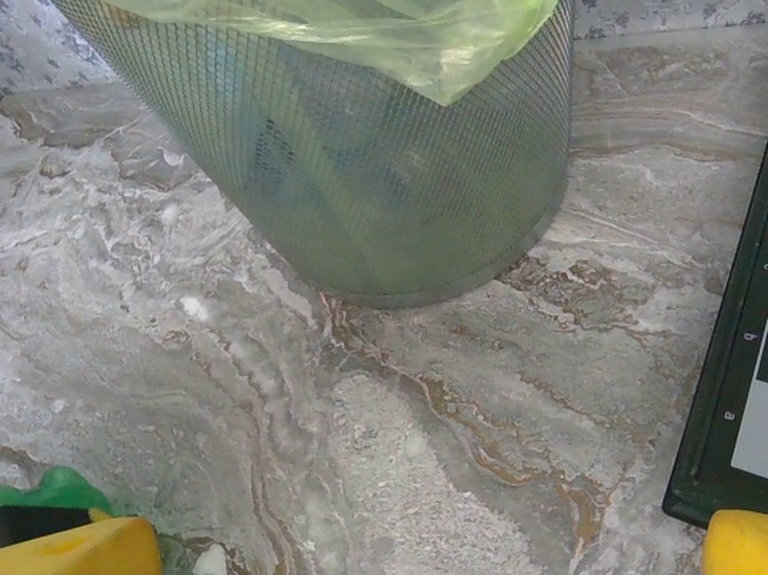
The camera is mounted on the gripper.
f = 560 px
Tell me whether the jaws would still fall short of the bin at (398,178) once pushed 20 in along their axis.
Answer: no
Vertical offset of the bin at (398,178) w.r.t. gripper axis, tool frame. (Unit: inches) Number only. Count up as positive.
Answer: 1.1
How much left-right adjustment before the fingers are lined up with the bin at (398,178), in inches? Number only. Count left as positive.
Answer: 0.5
